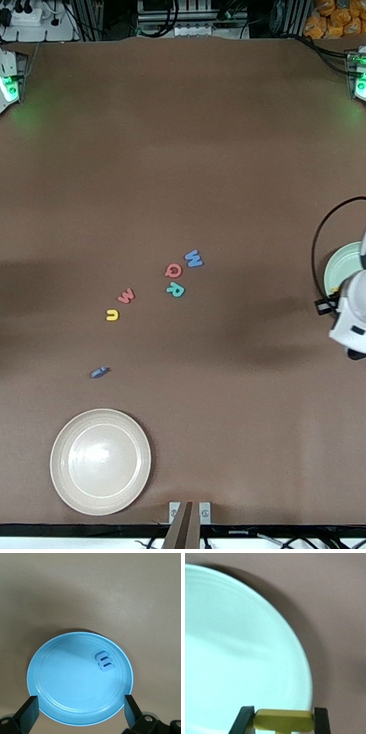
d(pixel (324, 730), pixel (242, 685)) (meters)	0.153
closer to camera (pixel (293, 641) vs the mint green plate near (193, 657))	pixel (293, 641)
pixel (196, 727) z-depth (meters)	0.313
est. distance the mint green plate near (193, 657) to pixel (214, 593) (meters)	0.069
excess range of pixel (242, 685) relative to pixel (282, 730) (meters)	0.130
